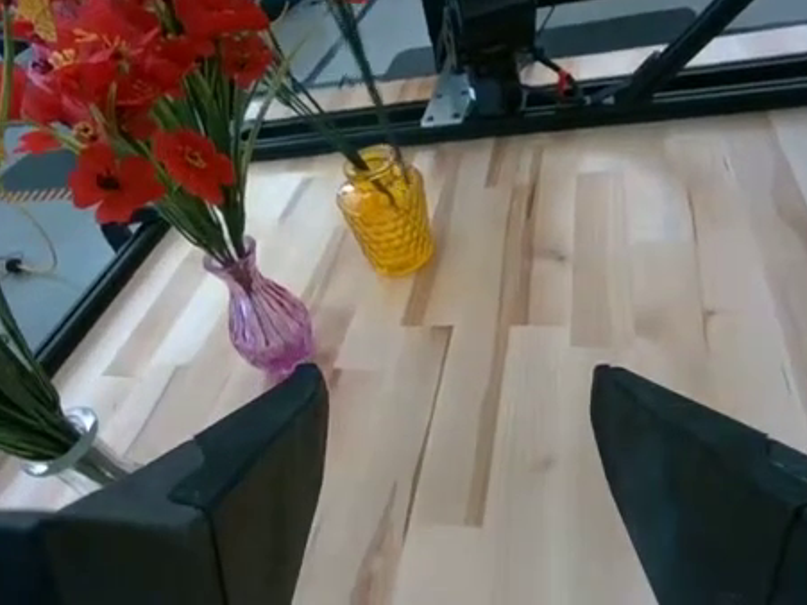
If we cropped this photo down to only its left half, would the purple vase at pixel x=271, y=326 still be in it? Yes.
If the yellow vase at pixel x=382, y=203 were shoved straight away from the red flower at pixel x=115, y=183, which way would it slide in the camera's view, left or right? Right.
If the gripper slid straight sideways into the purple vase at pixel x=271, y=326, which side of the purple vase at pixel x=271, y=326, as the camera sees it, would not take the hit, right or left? Left.
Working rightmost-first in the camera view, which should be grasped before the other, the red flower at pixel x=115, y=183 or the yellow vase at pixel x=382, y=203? The yellow vase.
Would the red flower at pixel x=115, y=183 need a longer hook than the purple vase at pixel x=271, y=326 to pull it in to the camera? No.
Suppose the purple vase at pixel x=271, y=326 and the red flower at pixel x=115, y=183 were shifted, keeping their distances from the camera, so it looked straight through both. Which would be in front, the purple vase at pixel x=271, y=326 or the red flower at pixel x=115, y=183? The red flower.
